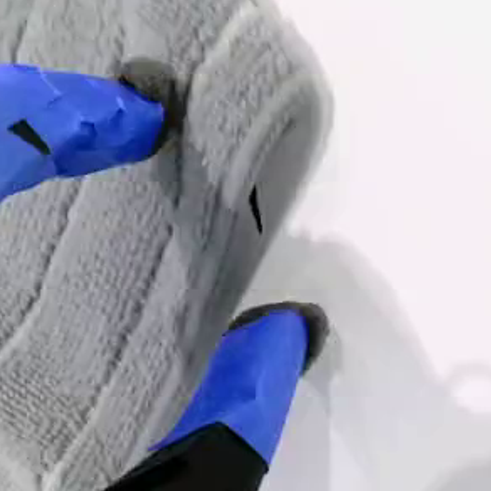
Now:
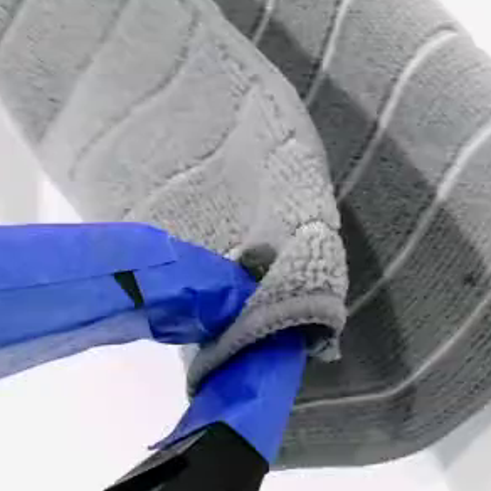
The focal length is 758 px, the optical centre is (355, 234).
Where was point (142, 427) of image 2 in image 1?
out of view
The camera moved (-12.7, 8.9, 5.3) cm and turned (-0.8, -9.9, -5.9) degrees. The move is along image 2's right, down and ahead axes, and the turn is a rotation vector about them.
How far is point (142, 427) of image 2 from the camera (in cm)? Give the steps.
Same point in image 1: out of view, so can't triangulate
Depth by eye ≈ 29.3 cm
